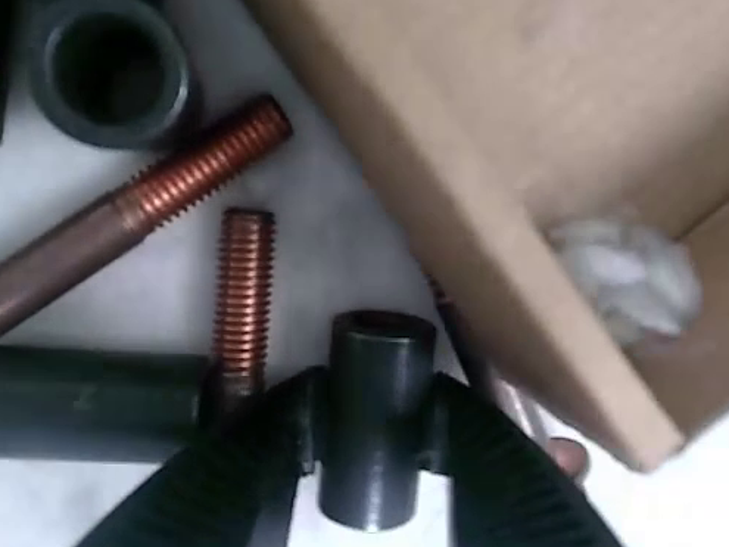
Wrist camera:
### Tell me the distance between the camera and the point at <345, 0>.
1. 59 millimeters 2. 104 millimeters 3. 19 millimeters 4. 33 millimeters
1. 59 millimeters

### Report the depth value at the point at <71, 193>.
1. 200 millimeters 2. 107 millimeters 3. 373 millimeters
2. 107 millimeters

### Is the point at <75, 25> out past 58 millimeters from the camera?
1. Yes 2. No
1. Yes

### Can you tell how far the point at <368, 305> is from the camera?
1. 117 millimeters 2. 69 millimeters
1. 117 millimeters

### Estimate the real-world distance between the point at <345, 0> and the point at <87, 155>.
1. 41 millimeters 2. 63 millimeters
2. 63 millimeters

